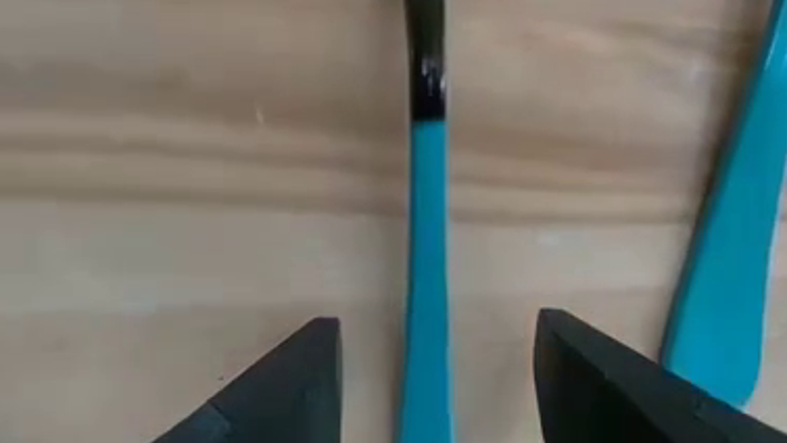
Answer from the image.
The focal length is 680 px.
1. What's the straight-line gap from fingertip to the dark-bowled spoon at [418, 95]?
It measures 3.9 cm.
